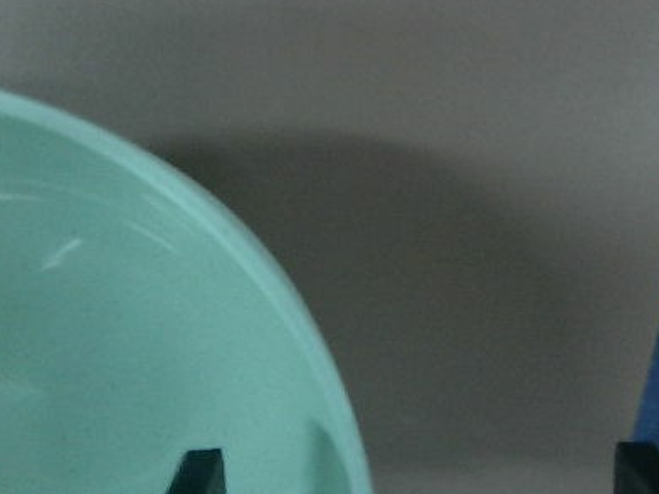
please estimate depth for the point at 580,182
7.1 inches
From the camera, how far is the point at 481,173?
7.2 inches
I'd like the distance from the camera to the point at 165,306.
7.4 inches
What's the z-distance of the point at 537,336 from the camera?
7.4 inches
